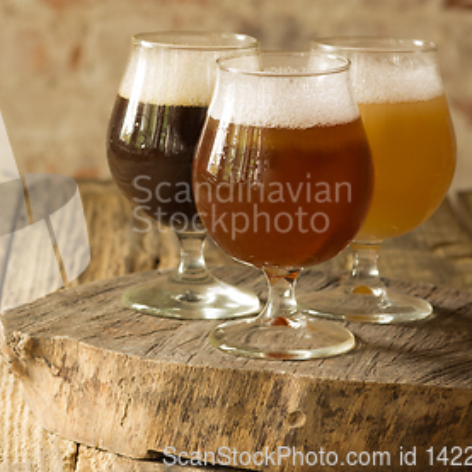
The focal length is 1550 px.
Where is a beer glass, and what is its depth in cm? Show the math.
Pixel: (283, 189)
Endpoints: (283, 53), (283, 356)
Apparent span = 356 - 53 = 303 px
Actual span: about 15.0 cm
Distance = focal length * actual span / apparent span = 1550 * 15.0 / 303 = 76.7 cm
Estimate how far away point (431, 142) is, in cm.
83.6
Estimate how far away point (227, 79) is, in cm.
77.0
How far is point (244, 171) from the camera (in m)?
0.763
